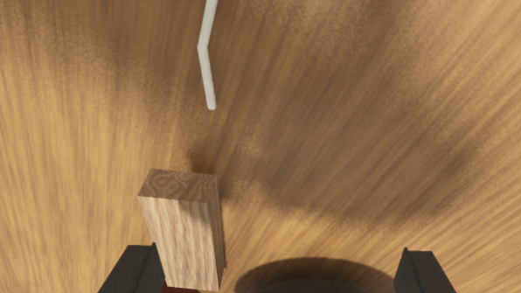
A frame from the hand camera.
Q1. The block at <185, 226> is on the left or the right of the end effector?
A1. left

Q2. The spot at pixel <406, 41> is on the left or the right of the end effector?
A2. right

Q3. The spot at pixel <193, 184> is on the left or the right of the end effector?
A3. left

